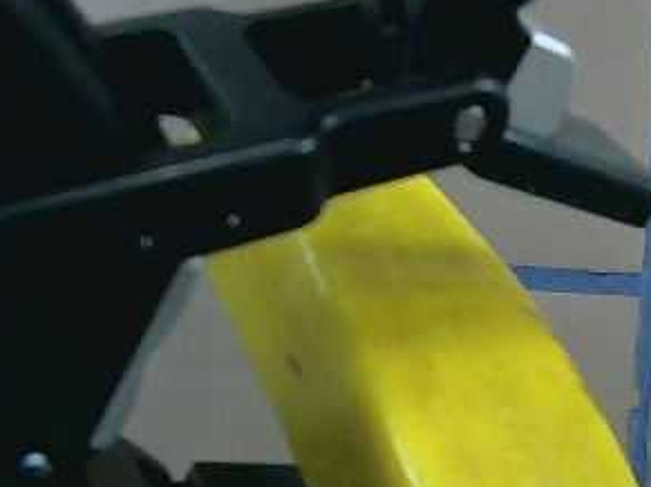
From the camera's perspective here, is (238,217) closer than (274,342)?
Yes

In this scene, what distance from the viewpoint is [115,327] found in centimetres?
11.8

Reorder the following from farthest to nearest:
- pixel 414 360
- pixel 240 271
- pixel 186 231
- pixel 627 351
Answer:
pixel 627 351, pixel 240 271, pixel 414 360, pixel 186 231

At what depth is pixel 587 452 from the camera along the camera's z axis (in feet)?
0.435

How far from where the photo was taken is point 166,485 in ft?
0.500

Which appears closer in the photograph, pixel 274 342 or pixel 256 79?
pixel 256 79

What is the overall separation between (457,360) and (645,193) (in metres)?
0.038

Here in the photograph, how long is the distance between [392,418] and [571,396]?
26mm

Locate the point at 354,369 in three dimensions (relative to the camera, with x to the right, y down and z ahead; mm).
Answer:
(4, 17, 138)

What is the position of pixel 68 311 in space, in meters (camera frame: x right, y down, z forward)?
(-0.027, 0.007, 0.115)

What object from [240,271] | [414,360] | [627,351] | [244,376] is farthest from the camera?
[244,376]

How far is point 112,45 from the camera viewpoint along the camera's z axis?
0.136m

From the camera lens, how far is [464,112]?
0.421 feet

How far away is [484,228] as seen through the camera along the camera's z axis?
16.09 inches

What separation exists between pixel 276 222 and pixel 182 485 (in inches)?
2.14

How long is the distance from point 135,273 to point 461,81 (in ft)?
0.150

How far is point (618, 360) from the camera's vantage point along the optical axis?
1.210 ft

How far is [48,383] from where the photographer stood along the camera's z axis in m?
0.119

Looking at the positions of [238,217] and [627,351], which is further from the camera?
[627,351]

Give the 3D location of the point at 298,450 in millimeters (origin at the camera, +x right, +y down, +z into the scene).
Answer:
(-4, 30, 148)

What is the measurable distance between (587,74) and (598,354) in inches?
4.83

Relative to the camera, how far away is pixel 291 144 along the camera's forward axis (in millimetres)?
116

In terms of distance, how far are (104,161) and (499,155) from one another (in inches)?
2.03
